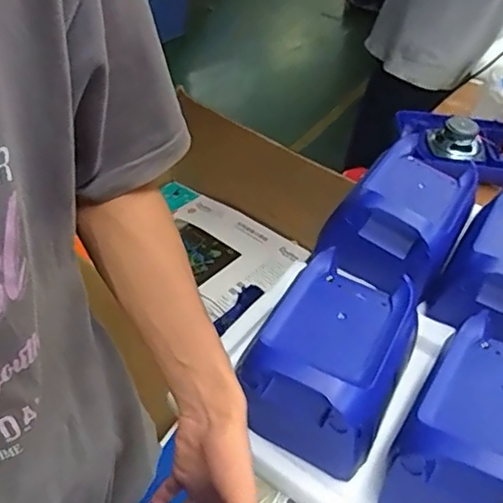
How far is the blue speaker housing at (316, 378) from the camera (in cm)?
64.7
